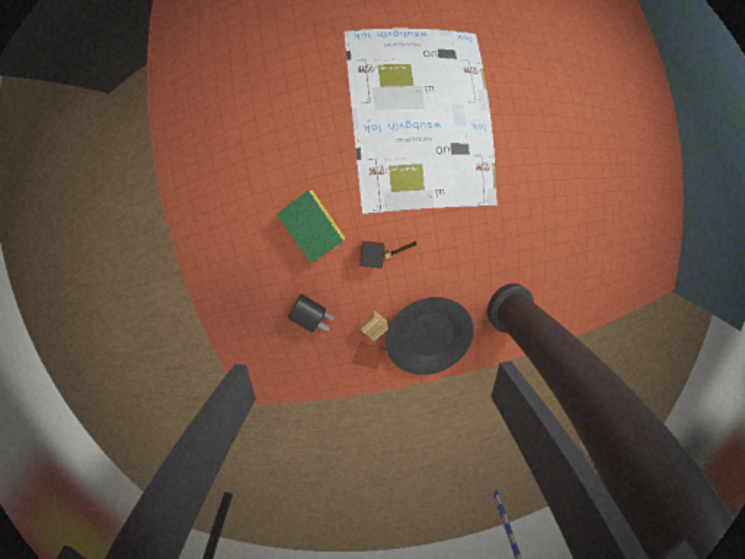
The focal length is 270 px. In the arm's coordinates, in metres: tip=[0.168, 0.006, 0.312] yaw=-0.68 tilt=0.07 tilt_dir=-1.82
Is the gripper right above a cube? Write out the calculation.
Cube: at (371, 254)
Where the gripper would land: (366, 245)
Gap right in the image ≈ 0.007 m
Gap up in the image ≈ -0.012 m
Image right, in the arm's axes = (cos(yaw), sin(yaw)) = (cos(-0.68), sin(-0.68)) = (0.778, -0.629)
Image up, in the arm's axes = (-sin(yaw), cos(yaw)) = (0.629, 0.778)
Move = gap right * image right + gap up * image up = 0.007 * (0.778, -0.629) + (-0.012) * (0.629, 0.778) = (-0.002, -0.014) m
Goal = tip + move = (0.168, 0.006) + (-0.002, -0.014) = (0.166, -0.008) m
Distance to move = sqrt((-0.002)^2 + (-0.014)^2) = 0.014 m
Lined up (within 0.02 m)? 0.014 < 0.02, so yes
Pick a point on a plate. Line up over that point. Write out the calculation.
Plate: at (429, 335)
Where the gripper would land: (366, 245)
Gap right in the image ≈ 0.106 m
Gap up in the image ≈ -0.163 m
Image right, in the arm's axes = (cos(yaw), sin(yaw)) = (cos(-0.68), sin(-0.68)) = (0.778, -0.629)
Image up, in the arm's axes = (-sin(yaw), cos(yaw)) = (0.629, 0.778)
Move = gap right * image right + gap up * image up = 0.106 * (0.778, -0.629) + (-0.163) * (0.629, 0.778) = (-0.020, -0.193) m
Goal = tip + move = (0.168, 0.006) + (-0.020, -0.193) = (0.148, -0.187) m
Distance to move = sqrt((-0.020)^2 + (-0.193)^2) = 0.194 m
Already lined up (within 0.02 m)? 0.194 >= 0.02, so no
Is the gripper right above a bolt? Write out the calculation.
Bolt: at (393, 252)
Where the gripper would land: (366, 245)
Gap right in the image ≈ 0.040 m
Gap up in the image ≈ -0.016 m
Image right, in the arm's axes = (cos(yaw), sin(yaw)) = (cos(-0.68), sin(-0.68)) = (0.778, -0.629)
Image up, in the arm's axes = (-sin(yaw), cos(yaw)) = (0.629, 0.778)
Move = gap right * image right + gap up * image up = 0.040 * (0.778, -0.629) + (-0.016) * (0.629, 0.778) = (0.021, -0.038) m
Goal = tip + move = (0.168, 0.006) + (0.021, -0.038) = (0.189, -0.032) m
Distance to move = sqrt(0.021^2 + (-0.038)^2) = 0.043 m
Lined up (within 0.02 m)? 0.043 >= 0.02, so no
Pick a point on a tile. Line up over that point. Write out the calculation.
Tile: at (368, 355)
Where the gripper would land: (366, 245)
Gap right in the image ≈ 0.001 m
Gap up in the image ≈ -0.200 m
Image right, in the arm's axes = (cos(yaw), sin(yaw)) = (cos(-0.68), sin(-0.68)) = (0.778, -0.629)
Image up, in the arm's axes = (-sin(yaw), cos(yaw)) = (0.629, 0.778)
Move = gap right * image right + gap up * image up = 0.001 * (0.778, -0.629) + (-0.200) * (0.629, 0.778) = (-0.125, -0.156) m
Goal = tip + move = (0.168, 0.006) + (-0.125, -0.156) = (0.043, -0.150) m
Distance to move = sqrt((-0.125)^2 + (-0.156)^2) = 0.200 m
Already lined up (within 0.02 m)? 0.200 >= 0.02, so no
